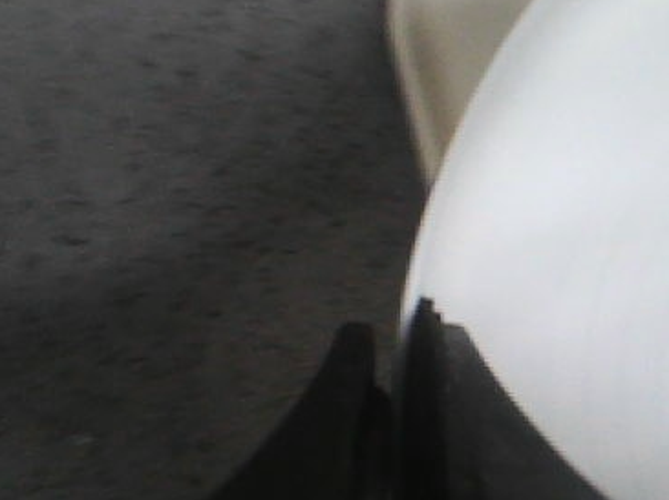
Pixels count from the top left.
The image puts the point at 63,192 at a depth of 9.1 inches.
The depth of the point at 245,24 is 9.9 inches.
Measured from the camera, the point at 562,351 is 6.3 inches away.
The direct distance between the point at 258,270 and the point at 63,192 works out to 2.1 inches.
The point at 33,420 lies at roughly 8.6 inches from the camera.
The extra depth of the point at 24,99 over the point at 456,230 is 3.2 inches.
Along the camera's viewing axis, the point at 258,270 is 9.4 inches out.
